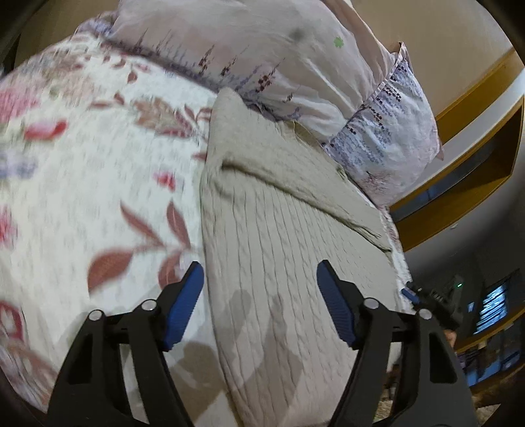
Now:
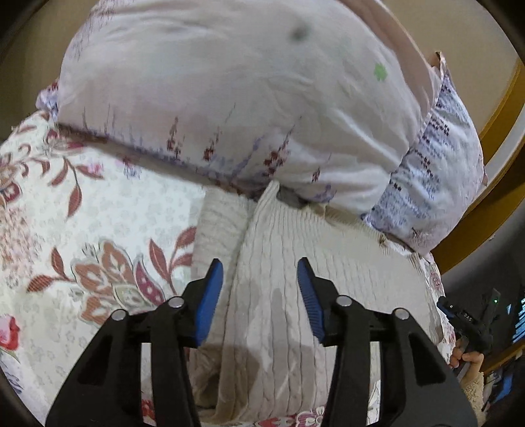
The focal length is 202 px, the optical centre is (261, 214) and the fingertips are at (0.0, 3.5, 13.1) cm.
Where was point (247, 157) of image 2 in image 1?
[248, 77]
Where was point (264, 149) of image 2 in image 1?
[259, 73]
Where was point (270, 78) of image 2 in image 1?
[271, 34]
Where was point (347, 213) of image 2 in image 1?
[311, 135]
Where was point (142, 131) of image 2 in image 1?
[186, 50]
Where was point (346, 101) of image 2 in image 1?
[312, 54]
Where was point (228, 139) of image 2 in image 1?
[240, 63]
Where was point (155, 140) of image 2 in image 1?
[193, 57]
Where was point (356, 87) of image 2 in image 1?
[320, 48]
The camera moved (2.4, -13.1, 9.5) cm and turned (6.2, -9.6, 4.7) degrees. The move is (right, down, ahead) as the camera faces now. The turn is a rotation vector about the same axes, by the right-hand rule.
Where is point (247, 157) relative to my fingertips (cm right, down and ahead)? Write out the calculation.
Match in image 1: (248, 77)
Lens distortion: too large to triangulate
Depth ≈ 19.5 cm
Right of the camera ≈ -1.4 cm
Down from the camera ≈ -5.7 cm
From the fingertips = (right, down, depth) − fingertips = (-1.4, -5.7, 19.5) − (0.0, 3.5, 13.1) = (-1.4, -9.2, 6.4) cm
Would closing now pinch that exact spot? no
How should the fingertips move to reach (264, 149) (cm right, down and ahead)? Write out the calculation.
Match in image 1: (259, 73)
Lens distortion: too large to triangulate
Depth ≈ 18.8 cm
Right of the camera ≈ 0.3 cm
Down from the camera ≈ -6.3 cm
From the fingertips = (right, down, depth) − fingertips = (0.3, -6.3, 18.8) − (0.0, 3.5, 13.1) = (0.3, -9.8, 5.7) cm
Would closing now pinch that exact spot? no
